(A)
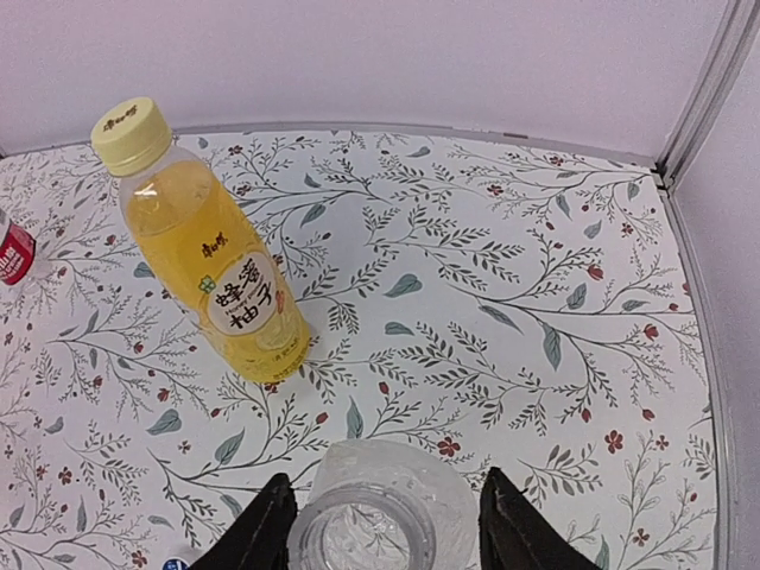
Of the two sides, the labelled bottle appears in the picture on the left.
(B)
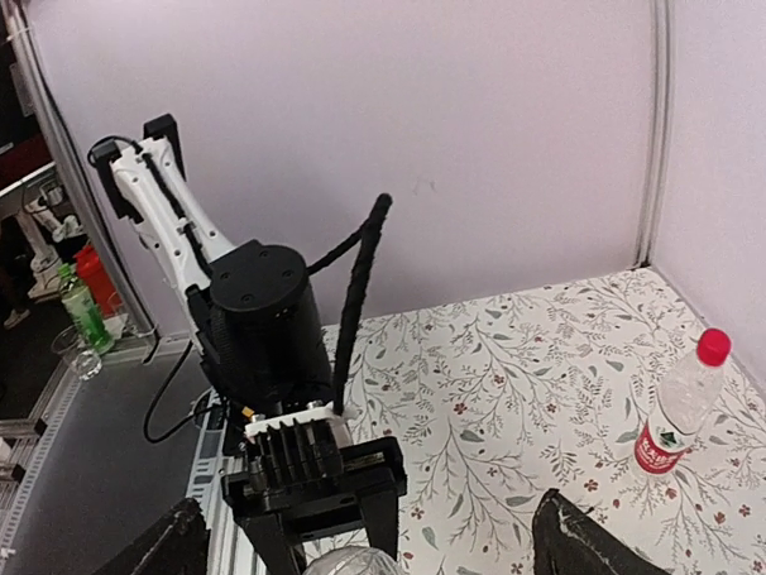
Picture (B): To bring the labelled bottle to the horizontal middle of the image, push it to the left.
